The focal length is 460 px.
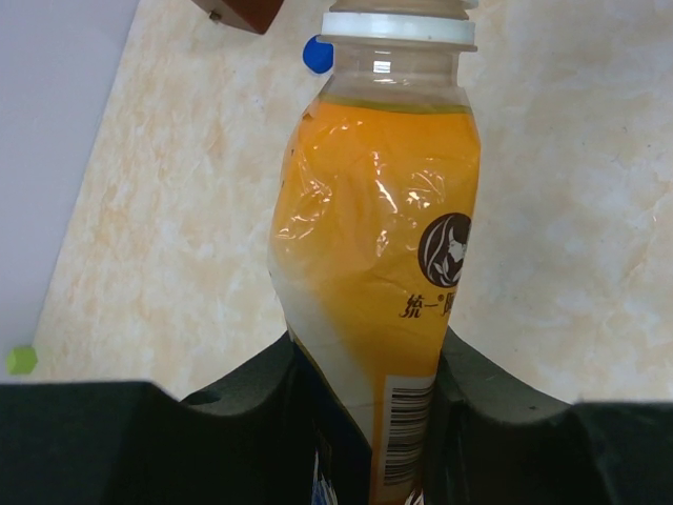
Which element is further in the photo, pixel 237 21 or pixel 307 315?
pixel 237 21

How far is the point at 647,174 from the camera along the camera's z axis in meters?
0.24

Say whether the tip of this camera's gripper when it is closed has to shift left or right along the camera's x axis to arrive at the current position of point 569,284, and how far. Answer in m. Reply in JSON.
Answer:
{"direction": "right", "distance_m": 0.123}

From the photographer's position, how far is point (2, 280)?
601 mm

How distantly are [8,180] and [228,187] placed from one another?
1.047 ft

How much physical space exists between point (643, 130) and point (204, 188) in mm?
379

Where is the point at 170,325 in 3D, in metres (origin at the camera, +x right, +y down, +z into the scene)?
(-0.165, 0.073, 0.467)

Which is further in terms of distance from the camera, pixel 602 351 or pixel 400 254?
pixel 602 351

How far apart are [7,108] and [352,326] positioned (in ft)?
2.07

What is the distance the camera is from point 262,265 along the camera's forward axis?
0.40m

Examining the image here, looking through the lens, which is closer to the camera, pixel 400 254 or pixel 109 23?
pixel 400 254

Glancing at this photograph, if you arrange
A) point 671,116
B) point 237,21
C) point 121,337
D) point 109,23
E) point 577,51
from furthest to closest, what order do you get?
1. point 109,23
2. point 121,337
3. point 237,21
4. point 577,51
5. point 671,116

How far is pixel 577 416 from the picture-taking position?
3.5 centimetres

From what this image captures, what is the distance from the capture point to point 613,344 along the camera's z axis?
0.23m

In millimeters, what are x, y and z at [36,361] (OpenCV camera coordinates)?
(-398, 145, 629)

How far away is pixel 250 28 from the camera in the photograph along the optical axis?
0.45 m

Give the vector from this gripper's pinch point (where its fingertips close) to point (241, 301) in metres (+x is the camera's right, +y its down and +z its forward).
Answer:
(-0.095, 0.024, 0.262)

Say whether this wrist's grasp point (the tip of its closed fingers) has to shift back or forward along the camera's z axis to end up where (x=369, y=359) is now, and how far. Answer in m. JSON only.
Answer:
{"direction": "back", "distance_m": 0.065}

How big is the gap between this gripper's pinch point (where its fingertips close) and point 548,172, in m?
0.18

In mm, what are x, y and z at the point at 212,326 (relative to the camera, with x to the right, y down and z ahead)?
(-113, 68, 429)

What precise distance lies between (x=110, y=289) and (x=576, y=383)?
0.50 m

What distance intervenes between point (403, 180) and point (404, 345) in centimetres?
3.0

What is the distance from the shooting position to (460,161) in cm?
7.8

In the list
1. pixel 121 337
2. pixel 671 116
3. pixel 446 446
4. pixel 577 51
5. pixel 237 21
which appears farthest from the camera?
pixel 121 337

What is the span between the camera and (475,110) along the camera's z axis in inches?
11.90

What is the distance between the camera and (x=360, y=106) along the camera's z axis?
0.08m

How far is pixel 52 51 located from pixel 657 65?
0.63 metres
